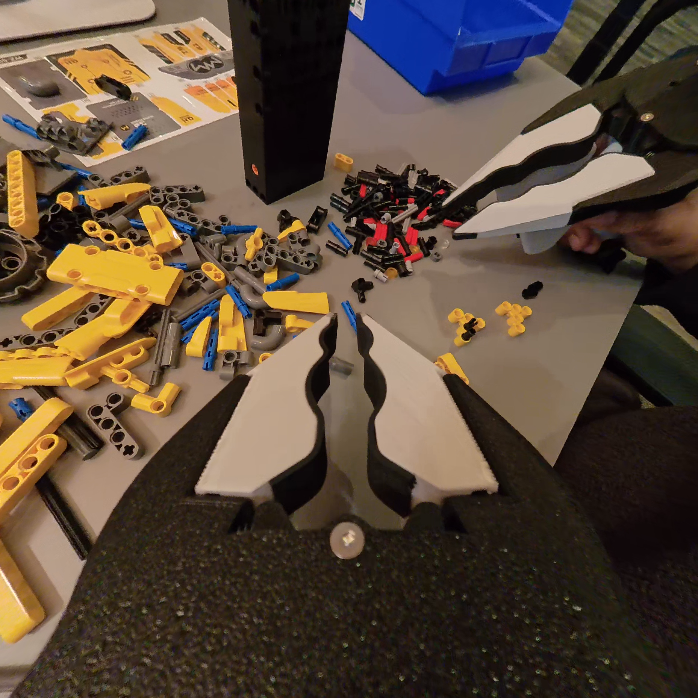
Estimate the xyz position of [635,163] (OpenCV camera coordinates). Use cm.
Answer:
(15.7, -10.3, 16.6)

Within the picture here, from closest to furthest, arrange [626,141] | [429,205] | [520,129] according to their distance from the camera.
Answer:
[626,141] < [429,205] < [520,129]

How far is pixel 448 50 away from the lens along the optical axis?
278 mm

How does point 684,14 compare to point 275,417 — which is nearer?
point 275,417

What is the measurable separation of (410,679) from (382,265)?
0.201 m

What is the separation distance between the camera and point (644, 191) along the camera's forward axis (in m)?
0.159

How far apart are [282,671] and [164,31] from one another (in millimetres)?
436

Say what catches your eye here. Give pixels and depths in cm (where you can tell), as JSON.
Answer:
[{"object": "flat yellow wedge", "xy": [297, 300], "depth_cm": 18.1}, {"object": "blue bin", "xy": [457, 29], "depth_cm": 26.3}, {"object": "grey table", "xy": [398, 103], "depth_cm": 30.8}, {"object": "short blue pin", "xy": [349, 312]}, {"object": "tall black block", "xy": [285, 88], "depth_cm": 16.1}, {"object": "printed sheet", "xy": [106, 84], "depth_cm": 22.2}]

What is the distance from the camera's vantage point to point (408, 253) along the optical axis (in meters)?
0.220

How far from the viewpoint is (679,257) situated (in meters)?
0.221

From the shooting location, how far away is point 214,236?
0.185 m

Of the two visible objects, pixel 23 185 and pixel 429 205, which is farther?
pixel 429 205

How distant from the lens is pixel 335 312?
7.61 inches

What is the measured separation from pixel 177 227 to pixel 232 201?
4.6 cm

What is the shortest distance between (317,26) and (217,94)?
0.154 m

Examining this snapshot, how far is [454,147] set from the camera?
0.977ft

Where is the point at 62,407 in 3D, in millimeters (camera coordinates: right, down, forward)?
(-124, 25, 131)

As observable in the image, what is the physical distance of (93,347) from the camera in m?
0.143
